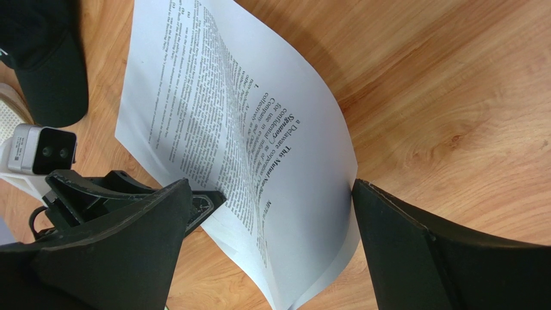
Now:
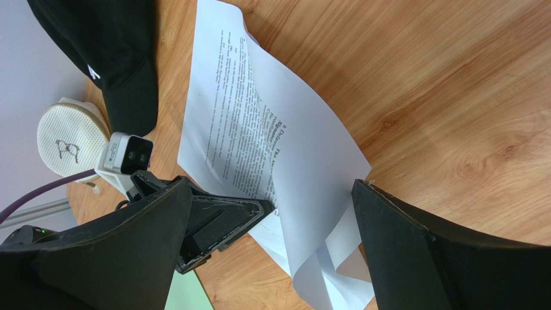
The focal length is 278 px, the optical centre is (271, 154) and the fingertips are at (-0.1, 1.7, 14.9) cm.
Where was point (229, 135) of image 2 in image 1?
[177, 115]
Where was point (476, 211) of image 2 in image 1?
[423, 201]
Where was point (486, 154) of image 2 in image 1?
[434, 144]
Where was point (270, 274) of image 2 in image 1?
[223, 269]
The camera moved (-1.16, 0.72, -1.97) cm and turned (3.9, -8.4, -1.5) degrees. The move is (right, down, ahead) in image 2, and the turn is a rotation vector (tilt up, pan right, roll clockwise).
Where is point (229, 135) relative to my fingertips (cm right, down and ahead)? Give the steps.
Match in image 1: (177, 115)
Lens distortion: small
Corrected for the turn = (177, 115) rotated by (-3.9, 8.4, 1.5) degrees = (222, 133)
Parallax in x = 222 - 229 = -7 px, too small to triangulate
Estimated depth ≈ 31.7 cm
Right of the camera = (x - centre x) × depth / focal length = (229 - 271) × 31.7 / 278 = -4.8 cm
Down from the camera = (y - centre y) × depth / focal length = (135 - 154) × 31.7 / 278 = -2.2 cm
From the fingertips = (right, down, depth) - fingertips = (-4.8, -2.2, 31.7) - (-0.1, 1.7, 14.9) = (-4.7, -3.9, 16.8) cm
Between the fingers? no
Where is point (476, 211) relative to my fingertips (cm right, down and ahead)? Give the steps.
Match in image 1: (423, 201)
Lens distortion: small
Corrected for the turn = (423, 201) rotated by (-3.9, 8.4, 1.5) degrees = (482, 232)
Parallax in y = 232 - 211 = 21 px
Pixels from centre = 232 - 154 = 78 px
Depth = (focal length × move down - pixels from centre × move ahead) / parallax = (278 × 0.72 - 78 × (-1.97)) / 21 = (200.16 - (-153.66)) / 21 = 353.82 / 21 = 16.8 cm
Right of the camera = (x - centre x) × depth / focal length = (476 - 271) × 16.8 / 278 = 12.4 cm
Down from the camera = (y - centre y) × depth / focal length = (211 - 154) × 16.8 / 278 = 3.4 cm
From the fingertips = (right, down, depth) - fingertips = (12.4, 3.4, 16.8) - (-0.1, 1.7, 14.9) = (12.5, 1.7, 1.9) cm
Between the fingers? no
